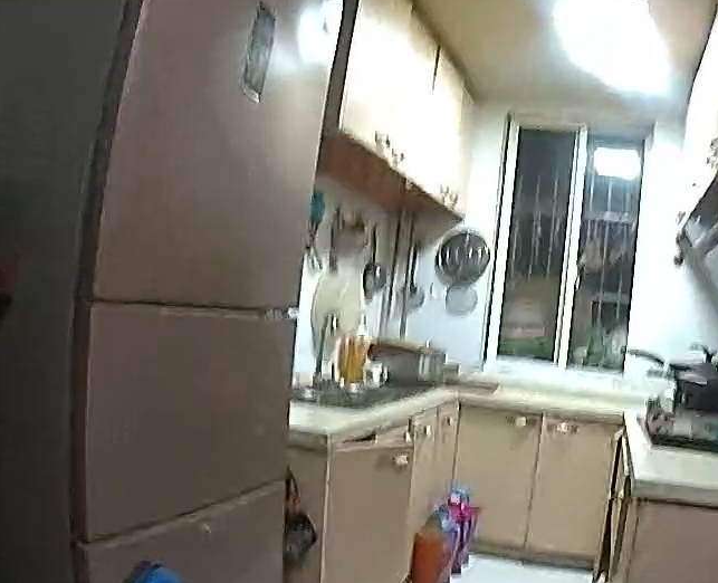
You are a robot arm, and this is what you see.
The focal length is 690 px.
Quick one: depth of the surface at x=420, y=34?
Answer:
Around 2.62 metres
Need depth of the surface at x=710, y=196 from the camera.
Answer:
Around 2.04 metres
At what distance from the camera does the surface at x=50, y=174 appear?
Answer:
Around 0.98 metres
Let me know how far beyond the surface at x=260, y=324 the surface at x=559, y=395 sits along the viewing direction.
Answer:
Around 1.88 metres
